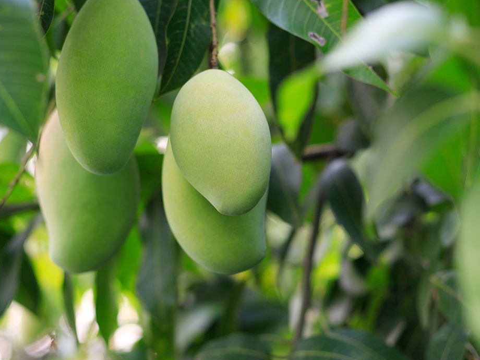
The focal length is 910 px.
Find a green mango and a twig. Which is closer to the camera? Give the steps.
Green mango: at (106, 78), depth ≈ 61.0 cm
Twig: at (309, 270), depth ≈ 93.3 cm
Depths: 61.0 < 93.3
Closer: green mango
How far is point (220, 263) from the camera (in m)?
0.65
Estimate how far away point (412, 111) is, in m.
0.43
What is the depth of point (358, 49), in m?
0.40
